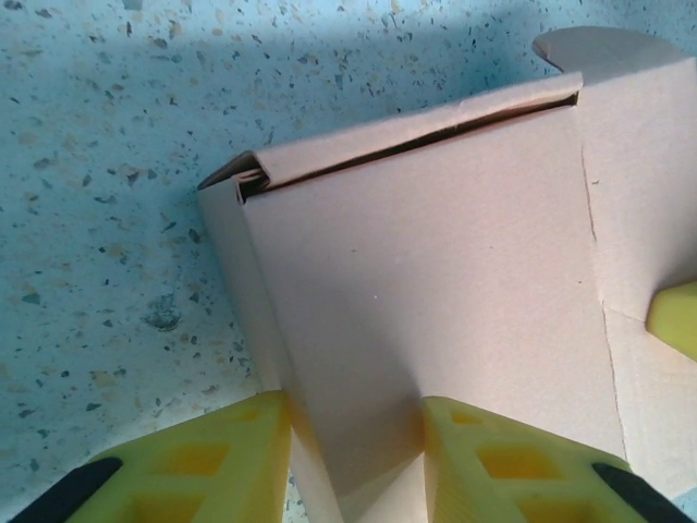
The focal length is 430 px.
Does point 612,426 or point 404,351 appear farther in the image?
point 612,426

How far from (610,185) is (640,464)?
0.092 m

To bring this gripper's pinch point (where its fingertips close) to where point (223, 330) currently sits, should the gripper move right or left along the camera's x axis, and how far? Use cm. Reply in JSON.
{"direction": "left", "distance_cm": 3.3}

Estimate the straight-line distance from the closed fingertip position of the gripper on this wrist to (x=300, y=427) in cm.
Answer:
1.2

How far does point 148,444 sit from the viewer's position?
0.068 metres

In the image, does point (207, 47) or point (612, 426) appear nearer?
point (207, 47)

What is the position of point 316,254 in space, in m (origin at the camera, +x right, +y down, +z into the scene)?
(-0.006, -0.001, 0.077)

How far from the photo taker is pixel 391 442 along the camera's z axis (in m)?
0.089

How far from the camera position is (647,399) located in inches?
5.39

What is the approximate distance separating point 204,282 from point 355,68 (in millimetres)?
77

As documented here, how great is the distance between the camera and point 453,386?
0.097m

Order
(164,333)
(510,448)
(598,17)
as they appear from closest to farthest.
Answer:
(510,448) → (164,333) → (598,17)

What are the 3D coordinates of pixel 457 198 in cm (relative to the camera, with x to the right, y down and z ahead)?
(2.4, -1.4, 9.4)

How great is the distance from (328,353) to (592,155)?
94mm

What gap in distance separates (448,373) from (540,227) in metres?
0.046

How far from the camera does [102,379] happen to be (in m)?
0.094

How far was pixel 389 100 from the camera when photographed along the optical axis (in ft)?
0.438

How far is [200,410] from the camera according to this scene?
10.6 centimetres

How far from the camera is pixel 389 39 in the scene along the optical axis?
133mm

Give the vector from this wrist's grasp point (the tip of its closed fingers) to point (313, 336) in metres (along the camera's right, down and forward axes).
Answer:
(-0.008, -0.020, -0.015)

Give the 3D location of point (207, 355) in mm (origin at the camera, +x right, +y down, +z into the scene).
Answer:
(-35, 24, 106)

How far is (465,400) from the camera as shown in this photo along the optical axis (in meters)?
0.100

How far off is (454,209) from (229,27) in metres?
0.073

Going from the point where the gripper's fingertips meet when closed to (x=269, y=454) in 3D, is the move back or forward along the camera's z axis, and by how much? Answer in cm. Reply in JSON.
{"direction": "back", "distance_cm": 2.1}

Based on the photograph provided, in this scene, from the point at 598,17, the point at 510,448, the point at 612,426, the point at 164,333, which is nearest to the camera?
the point at 510,448
